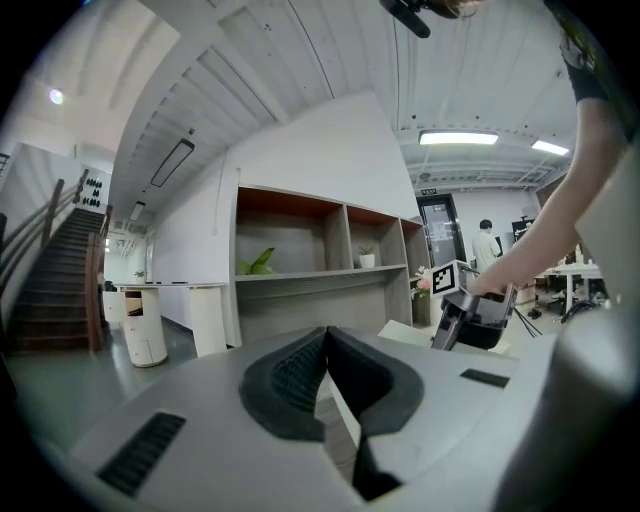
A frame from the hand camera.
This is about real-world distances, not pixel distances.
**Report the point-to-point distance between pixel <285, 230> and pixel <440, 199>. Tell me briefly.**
Close to 166.5 inches.

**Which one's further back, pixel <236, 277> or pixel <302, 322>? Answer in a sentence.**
Pixel <302, 322> is the more distant one.

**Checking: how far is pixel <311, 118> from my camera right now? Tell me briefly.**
Approximately 49.6 inches.

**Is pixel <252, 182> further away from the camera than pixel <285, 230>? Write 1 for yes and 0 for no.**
1

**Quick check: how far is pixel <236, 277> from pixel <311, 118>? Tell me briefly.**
Close to 69.6 inches.

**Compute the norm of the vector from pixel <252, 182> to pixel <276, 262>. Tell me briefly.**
Close to 52.5 inches.

